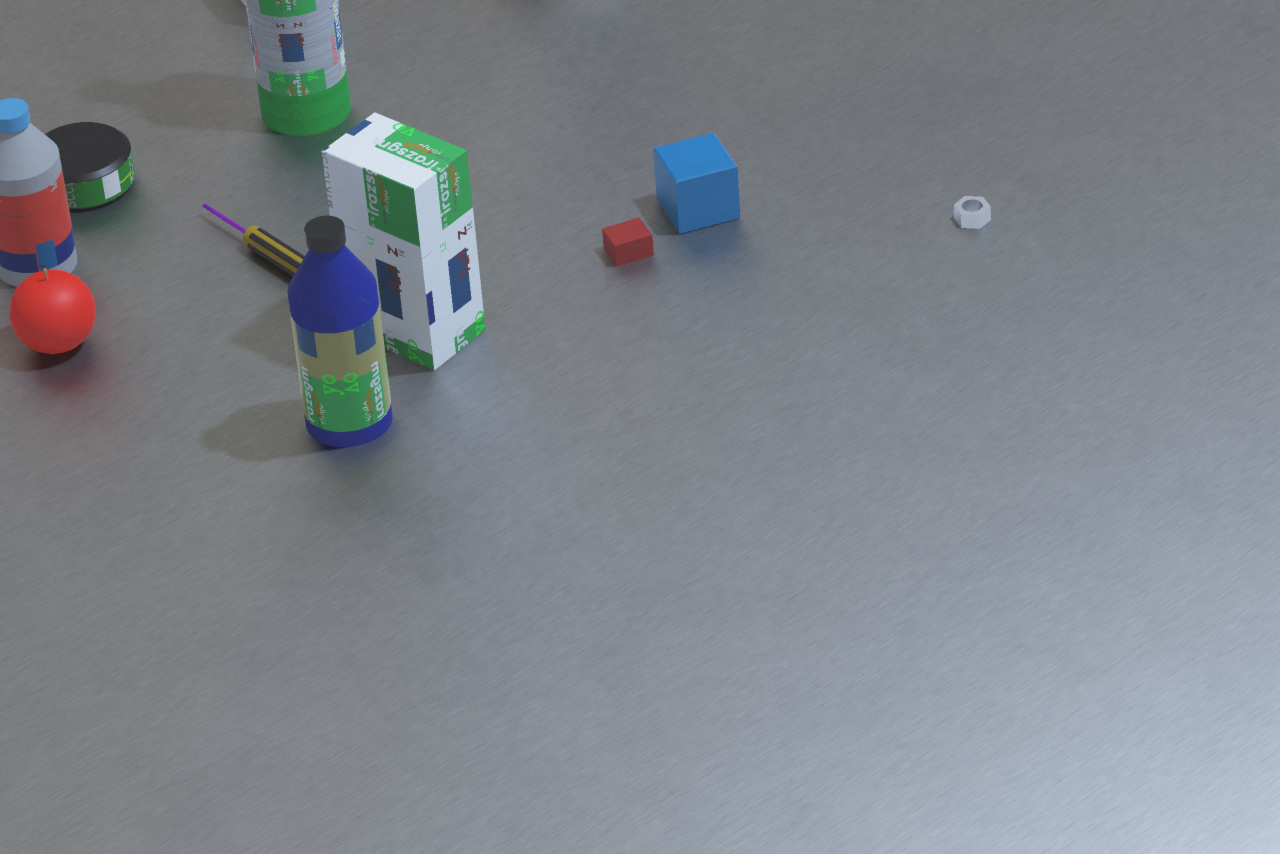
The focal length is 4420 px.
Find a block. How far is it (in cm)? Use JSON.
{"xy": [628, 241], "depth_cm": 351.3}
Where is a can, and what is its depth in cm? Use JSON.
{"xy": [93, 163], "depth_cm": 361.8}
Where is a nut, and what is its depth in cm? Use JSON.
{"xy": [972, 212], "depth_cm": 352.7}
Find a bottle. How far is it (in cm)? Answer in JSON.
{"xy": [31, 199], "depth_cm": 349.5}
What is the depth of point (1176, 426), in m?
3.319
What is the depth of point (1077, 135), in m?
3.626
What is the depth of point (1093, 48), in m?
3.724
